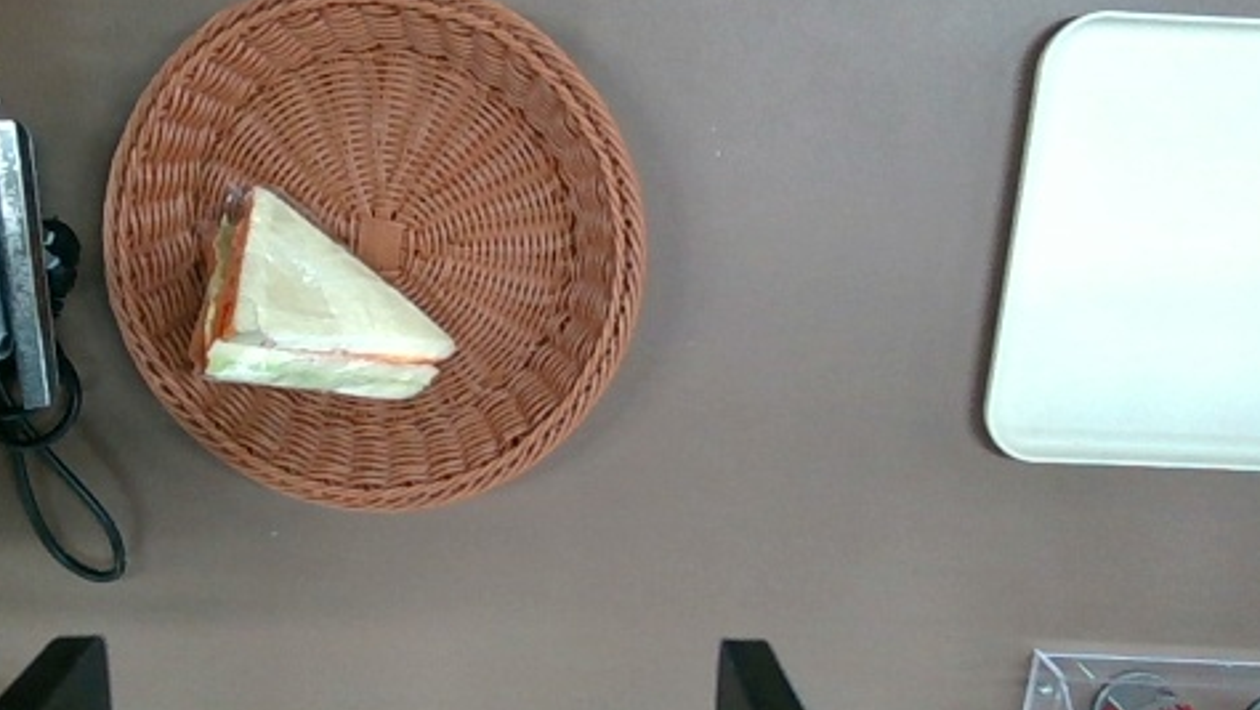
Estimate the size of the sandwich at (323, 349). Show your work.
True size ≈ 11.9 cm
Opposite edges: (213, 263), (385, 397)
Size in pixels = √((385 − 213)² + (397 − 263)²) = 218 px
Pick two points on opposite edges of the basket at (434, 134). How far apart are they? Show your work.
True size ≈ 29.1 cm
Opposite edges: (105, 240), (644, 240)
Size in pixels = 644 − 105 = 539 px
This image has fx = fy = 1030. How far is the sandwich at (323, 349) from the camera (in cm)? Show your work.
Depth = focal length × true size ÷ size in pixels = 1030 × 11.9 ÷ 218 = 56.2 cm
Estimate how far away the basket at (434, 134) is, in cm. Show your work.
Depth = focal length × true size ÷ size in pixels = 1030 × 29.1 ÷ 539 = 55.6 cm
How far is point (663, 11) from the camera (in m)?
0.580
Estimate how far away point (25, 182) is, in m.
0.529
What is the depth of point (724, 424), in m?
0.636
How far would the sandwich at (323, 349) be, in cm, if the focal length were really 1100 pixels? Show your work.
Depth = focal length × true size ÷ size in pixels = 1100 × 11.9 ÷ 218 = 60.0 cm
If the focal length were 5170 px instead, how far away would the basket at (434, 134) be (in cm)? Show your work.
Depth = focal length × true size ÷ size in pixels = 5170 × 29.1 ÷ 539 = 279.1 cm
